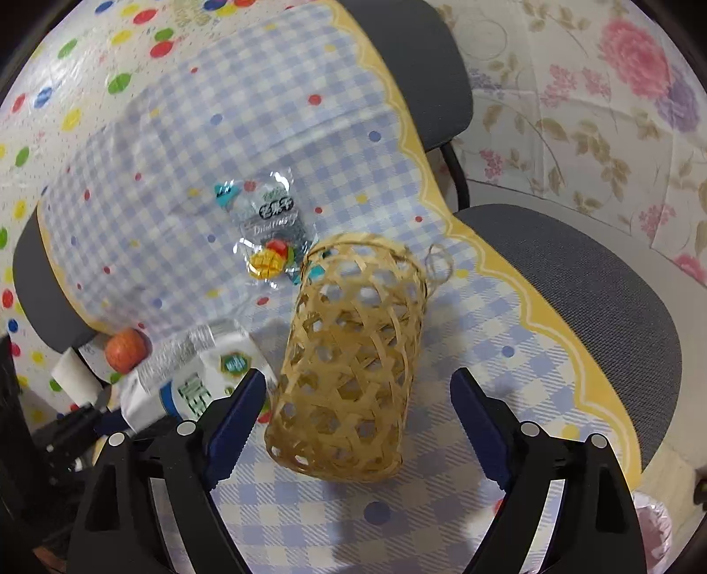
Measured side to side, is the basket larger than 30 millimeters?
Yes

